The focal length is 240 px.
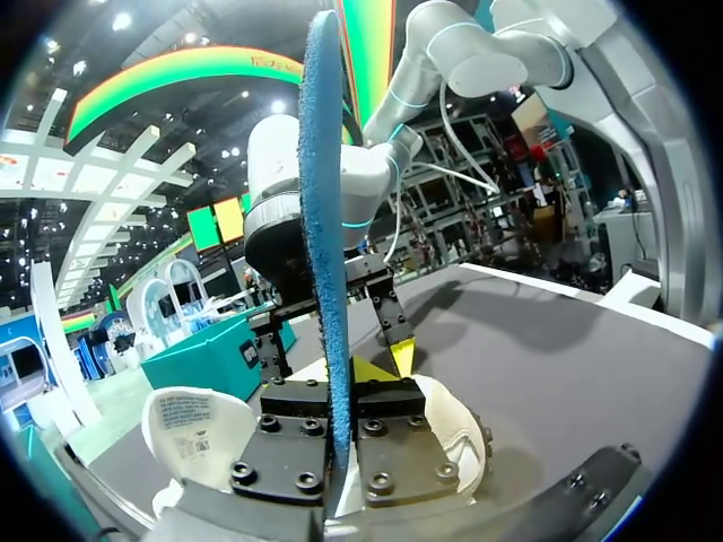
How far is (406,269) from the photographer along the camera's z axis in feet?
7.98

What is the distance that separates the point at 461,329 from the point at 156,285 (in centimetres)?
698.7

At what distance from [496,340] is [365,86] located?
17.731 ft

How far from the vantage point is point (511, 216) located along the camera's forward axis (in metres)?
2.28

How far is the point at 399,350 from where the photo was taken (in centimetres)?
16.7

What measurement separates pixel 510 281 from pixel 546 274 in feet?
7.07

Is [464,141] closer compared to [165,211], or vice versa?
[464,141]

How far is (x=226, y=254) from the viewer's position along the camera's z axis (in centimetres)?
605.0

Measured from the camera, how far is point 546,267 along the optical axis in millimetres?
2038

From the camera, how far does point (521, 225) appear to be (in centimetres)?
224.0

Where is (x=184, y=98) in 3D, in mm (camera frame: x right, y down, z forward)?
(-3307, -3359, 2845)

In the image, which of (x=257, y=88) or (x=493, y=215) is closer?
(x=493, y=215)

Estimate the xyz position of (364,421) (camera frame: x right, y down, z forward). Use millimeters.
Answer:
(3, 50, 68)

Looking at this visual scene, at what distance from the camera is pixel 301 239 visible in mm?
160

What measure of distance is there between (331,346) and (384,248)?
7.523 feet

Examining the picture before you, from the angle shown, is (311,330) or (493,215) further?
(493,215)

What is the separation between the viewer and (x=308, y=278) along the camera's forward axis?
0.20 metres
